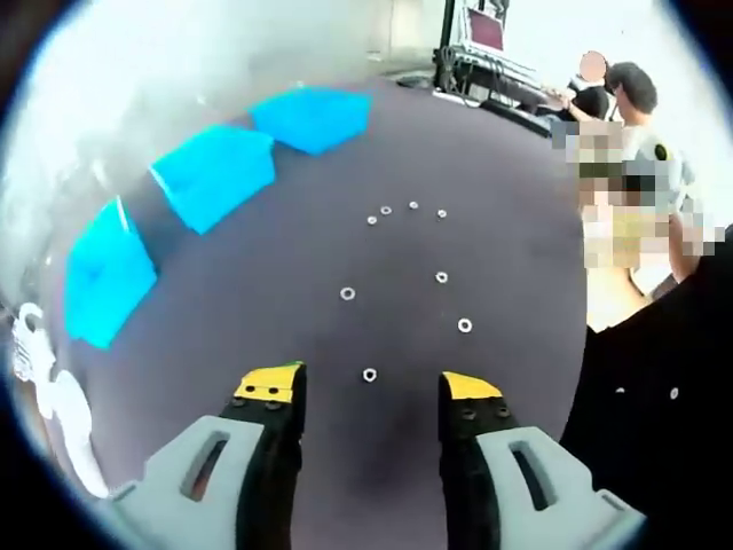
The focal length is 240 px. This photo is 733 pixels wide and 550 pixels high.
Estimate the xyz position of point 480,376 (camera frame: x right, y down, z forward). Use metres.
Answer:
(0.071, 0.074, 0.139)

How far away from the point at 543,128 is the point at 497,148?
0.258m

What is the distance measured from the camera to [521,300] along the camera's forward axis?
0.173 meters

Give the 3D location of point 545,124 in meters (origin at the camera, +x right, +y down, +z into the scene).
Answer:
(0.453, -0.372, 0.441)

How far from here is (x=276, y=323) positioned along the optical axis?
0.155m

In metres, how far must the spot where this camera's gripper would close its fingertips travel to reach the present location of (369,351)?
0.025

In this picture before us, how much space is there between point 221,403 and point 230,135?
299mm

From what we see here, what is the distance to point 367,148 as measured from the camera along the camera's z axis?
0.973ft

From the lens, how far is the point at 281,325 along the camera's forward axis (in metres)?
0.154

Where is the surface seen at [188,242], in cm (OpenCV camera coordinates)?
(-18.9, -2.3, 19.4)

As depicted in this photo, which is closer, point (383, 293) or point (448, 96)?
point (383, 293)

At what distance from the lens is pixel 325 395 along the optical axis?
130 millimetres

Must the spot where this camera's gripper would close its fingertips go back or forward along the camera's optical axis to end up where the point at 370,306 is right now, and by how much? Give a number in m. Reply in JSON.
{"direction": "forward", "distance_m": 0.043}

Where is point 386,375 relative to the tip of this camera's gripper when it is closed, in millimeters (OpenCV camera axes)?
(10, 17, 15)

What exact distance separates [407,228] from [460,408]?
16.3cm

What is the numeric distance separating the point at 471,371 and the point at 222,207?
0.860ft

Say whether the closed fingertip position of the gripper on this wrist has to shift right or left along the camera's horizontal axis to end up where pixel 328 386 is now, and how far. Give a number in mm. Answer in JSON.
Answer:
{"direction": "left", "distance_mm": 25}

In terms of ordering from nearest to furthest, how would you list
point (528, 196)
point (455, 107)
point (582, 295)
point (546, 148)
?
point (582, 295) → point (528, 196) → point (546, 148) → point (455, 107)

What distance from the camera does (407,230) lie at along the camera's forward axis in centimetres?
21.0

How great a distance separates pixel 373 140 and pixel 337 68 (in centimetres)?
54.3

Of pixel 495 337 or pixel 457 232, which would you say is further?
pixel 457 232

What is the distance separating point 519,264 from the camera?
0.641 feet

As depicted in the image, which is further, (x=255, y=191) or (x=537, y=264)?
(x=255, y=191)

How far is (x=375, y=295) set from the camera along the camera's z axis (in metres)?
0.173

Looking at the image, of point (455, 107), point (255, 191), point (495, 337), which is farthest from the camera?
point (455, 107)

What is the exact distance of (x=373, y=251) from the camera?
0.195 meters

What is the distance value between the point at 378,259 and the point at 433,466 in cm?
15.5
